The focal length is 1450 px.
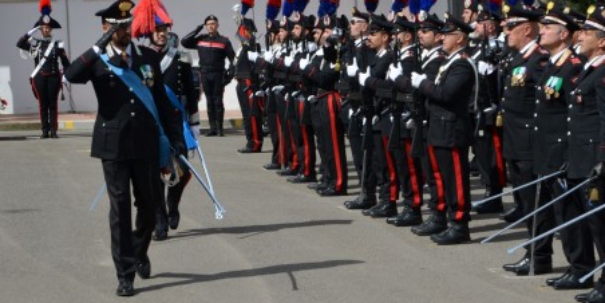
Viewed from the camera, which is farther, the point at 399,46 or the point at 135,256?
the point at 399,46

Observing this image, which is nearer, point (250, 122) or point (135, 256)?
point (135, 256)

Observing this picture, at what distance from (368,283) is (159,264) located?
191 cm

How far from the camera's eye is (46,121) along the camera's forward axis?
76.5 feet

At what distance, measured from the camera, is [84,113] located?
28.3 metres

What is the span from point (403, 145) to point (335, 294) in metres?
3.72

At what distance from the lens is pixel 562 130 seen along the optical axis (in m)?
10.2

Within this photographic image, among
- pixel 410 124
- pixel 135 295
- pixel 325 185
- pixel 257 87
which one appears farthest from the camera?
pixel 257 87

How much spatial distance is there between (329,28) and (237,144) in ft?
19.5

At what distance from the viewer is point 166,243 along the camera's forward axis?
12.5m

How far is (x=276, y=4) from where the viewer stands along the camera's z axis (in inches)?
757

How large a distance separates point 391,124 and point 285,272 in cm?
297

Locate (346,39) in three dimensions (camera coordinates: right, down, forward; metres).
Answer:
(0.47, -1.20, 15.60)

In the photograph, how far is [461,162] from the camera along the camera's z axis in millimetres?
12100

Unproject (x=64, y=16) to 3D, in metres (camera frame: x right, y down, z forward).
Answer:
(-4.58, -2.59, 28.11)

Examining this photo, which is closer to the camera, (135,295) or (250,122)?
(135,295)

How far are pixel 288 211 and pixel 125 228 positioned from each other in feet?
13.7

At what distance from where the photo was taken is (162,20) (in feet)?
37.6

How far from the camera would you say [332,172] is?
15513mm

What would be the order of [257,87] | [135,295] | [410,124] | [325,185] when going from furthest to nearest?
1. [257,87]
2. [325,185]
3. [410,124]
4. [135,295]

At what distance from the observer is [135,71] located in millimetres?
10415

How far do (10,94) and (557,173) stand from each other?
63.3ft

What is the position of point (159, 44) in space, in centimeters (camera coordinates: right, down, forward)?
(-125, -94, 1281)
